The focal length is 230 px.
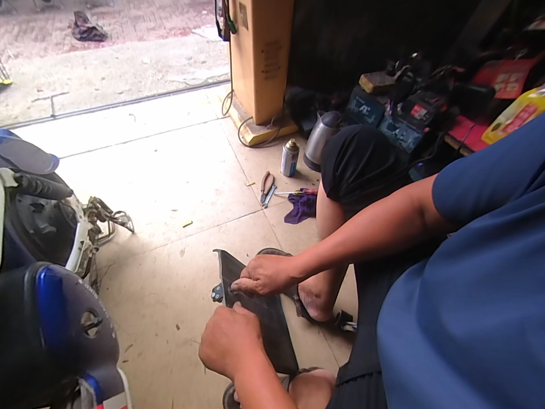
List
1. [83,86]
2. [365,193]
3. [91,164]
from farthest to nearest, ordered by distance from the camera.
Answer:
[83,86], [91,164], [365,193]

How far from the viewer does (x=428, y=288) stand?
0.299m

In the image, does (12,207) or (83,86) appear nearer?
(12,207)

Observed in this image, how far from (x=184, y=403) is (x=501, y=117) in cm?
124.2

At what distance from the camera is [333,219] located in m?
0.501

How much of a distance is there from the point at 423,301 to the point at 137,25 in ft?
9.280

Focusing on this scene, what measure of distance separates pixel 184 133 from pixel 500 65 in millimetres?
1256

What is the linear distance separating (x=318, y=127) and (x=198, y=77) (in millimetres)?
928

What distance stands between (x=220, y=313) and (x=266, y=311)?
227 millimetres

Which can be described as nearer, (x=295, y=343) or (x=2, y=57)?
(x=295, y=343)

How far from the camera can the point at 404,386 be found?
0.230 metres

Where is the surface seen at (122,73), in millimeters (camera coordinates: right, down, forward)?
(-974, -847, 1500)

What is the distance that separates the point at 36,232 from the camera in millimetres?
534

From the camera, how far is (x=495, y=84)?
80.9 cm

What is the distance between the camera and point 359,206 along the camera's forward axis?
433 millimetres

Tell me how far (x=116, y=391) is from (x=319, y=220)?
514 millimetres

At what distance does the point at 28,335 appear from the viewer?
36.2 centimetres

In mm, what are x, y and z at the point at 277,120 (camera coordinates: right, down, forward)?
(22, -392, 1081)

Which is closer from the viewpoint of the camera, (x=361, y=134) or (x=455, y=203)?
(x=455, y=203)

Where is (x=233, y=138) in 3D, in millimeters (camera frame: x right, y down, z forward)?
(-185, -314, 1109)

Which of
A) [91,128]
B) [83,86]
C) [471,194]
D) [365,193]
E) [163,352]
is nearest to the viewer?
[471,194]

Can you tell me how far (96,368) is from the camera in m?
0.415

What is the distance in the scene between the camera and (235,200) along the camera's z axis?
3.054ft
